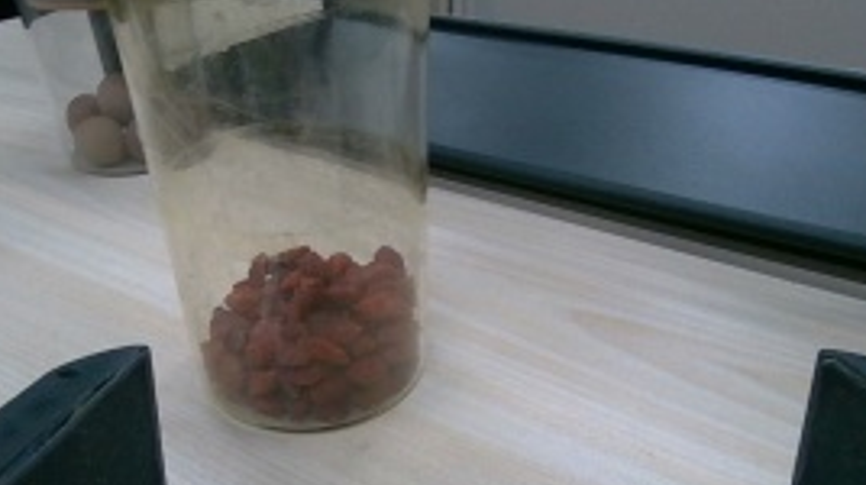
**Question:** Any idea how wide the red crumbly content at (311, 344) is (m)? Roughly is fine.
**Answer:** I'd put it at 0.05 m.

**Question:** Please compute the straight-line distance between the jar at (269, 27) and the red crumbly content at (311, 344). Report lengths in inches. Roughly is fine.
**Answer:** It comes to 3 in.

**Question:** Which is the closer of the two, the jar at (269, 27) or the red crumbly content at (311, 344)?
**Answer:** The jar, by the look of it.

